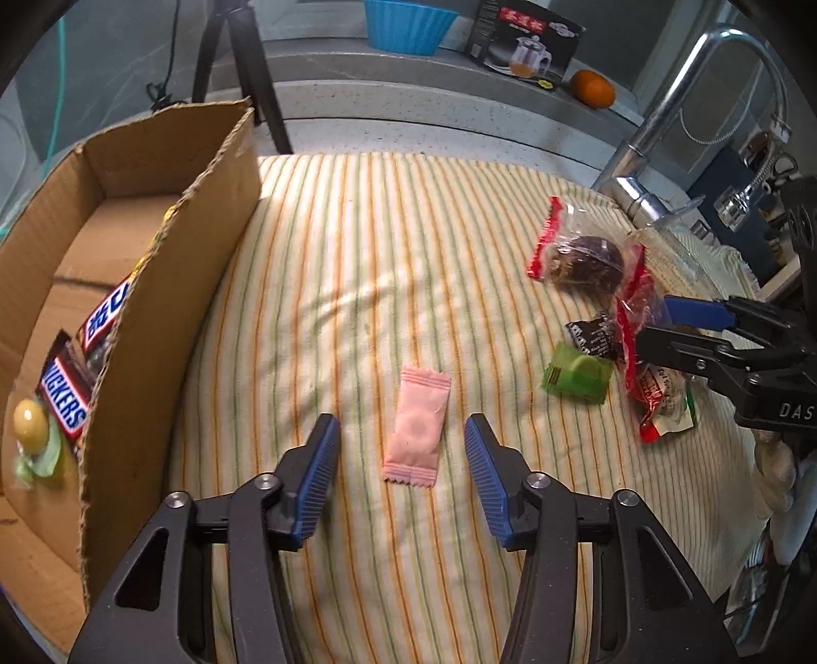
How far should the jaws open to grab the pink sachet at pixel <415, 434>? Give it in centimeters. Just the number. 2.0
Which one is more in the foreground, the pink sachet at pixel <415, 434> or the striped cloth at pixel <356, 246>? pink sachet
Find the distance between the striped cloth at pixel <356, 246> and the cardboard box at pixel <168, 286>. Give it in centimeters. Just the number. 10.0
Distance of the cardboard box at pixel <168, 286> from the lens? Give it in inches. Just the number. 3.4
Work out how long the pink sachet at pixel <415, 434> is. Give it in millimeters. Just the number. 51
